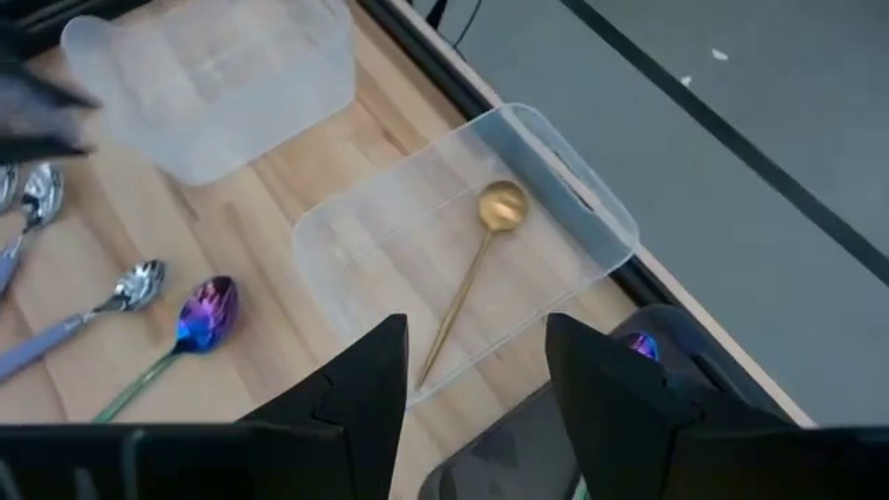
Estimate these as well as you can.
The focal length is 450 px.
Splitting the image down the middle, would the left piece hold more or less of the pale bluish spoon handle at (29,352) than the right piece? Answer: More.
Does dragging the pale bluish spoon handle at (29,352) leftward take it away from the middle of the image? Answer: Yes.
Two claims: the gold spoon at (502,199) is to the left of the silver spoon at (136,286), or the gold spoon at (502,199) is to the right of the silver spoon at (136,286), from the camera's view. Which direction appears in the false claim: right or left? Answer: Left.
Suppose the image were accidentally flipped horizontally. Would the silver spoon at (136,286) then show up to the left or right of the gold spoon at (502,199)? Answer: Right.
